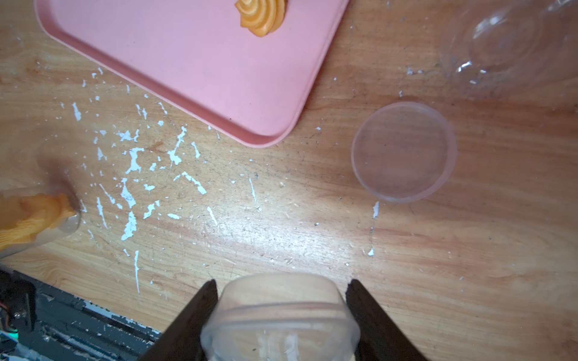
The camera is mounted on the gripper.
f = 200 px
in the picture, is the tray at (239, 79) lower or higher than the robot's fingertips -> higher
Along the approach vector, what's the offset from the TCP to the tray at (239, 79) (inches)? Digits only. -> 5.0
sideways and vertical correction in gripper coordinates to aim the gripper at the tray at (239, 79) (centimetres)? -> 3.8 left; 7.9 up
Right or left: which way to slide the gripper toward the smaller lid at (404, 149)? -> right
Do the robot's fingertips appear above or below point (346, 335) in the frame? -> above
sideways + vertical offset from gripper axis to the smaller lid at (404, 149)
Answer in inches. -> 3.4 right; 1.5 up
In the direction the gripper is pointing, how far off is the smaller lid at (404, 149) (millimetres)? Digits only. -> 75
